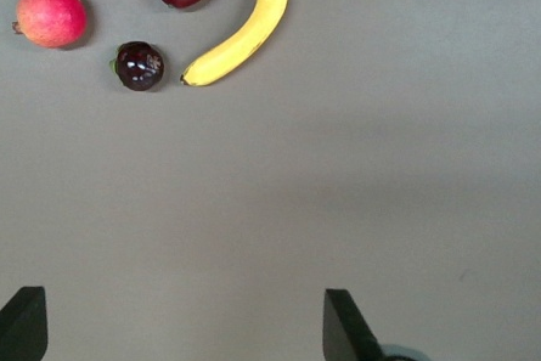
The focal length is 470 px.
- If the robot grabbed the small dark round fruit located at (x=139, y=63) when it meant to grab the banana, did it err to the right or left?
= left
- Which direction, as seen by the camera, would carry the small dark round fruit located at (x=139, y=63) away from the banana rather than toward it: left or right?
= left
